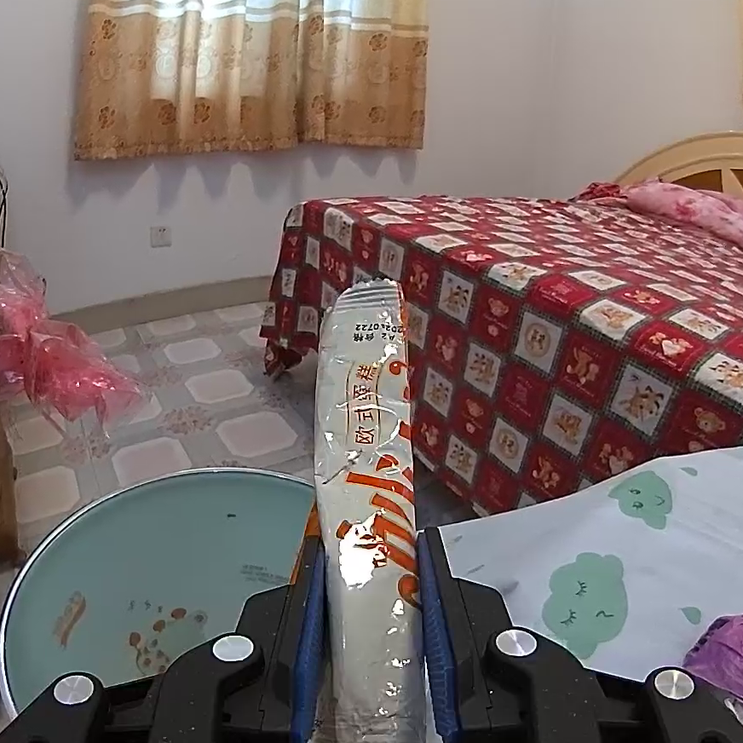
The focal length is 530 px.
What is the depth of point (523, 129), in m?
2.560
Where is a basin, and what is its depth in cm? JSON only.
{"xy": [169, 540], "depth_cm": 32.4}
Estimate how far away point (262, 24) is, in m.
1.592
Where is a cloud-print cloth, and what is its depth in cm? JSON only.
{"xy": [629, 540], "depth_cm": 26.9}
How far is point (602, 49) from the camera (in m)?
2.163
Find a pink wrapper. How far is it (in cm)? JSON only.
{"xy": [49, 370], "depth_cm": 14.6}
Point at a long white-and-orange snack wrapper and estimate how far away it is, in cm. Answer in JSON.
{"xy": [365, 412], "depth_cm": 14.0}
